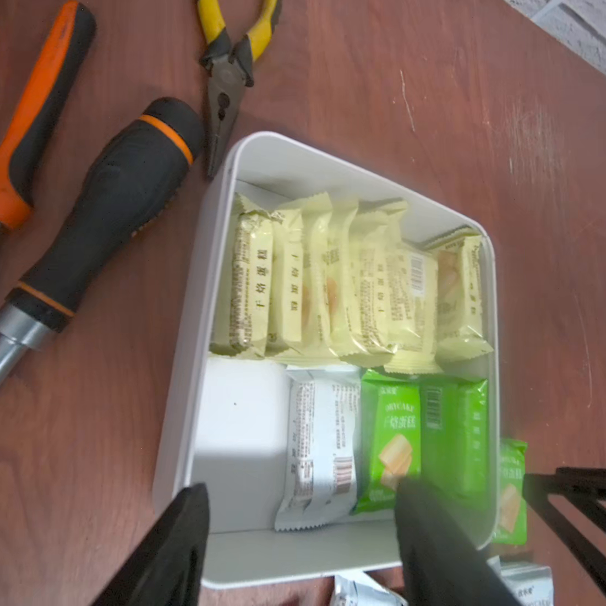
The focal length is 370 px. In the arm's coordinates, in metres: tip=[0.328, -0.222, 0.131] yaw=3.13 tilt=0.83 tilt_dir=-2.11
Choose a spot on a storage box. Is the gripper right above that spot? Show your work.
Storage box: at (189, 403)
Where the gripper would land: (200, 430)
Error right in the image: about -0.017 m
Error up in the image: about 0.016 m
Image right, in the arm's axes = (cos(yaw), sin(yaw)) = (cos(3.13), sin(3.13)) = (-1.000, 0.012)
Image up, in the arm's axes = (-sin(yaw), cos(yaw)) = (-0.012, -1.000)
Move = error right * image right + error up * image up = -0.017 * (-1.000, 0.012) + 0.016 * (-0.012, -1.000) = (0.017, -0.016) m
Goal = tip + move = (0.328, -0.222) + (0.017, -0.016) = (0.345, -0.238) m
Length of the move = sqrt(0.017^2 + (-0.016)^2) = 0.023 m
Lined up (within 0.02 m)? 0.023 >= 0.02, so no
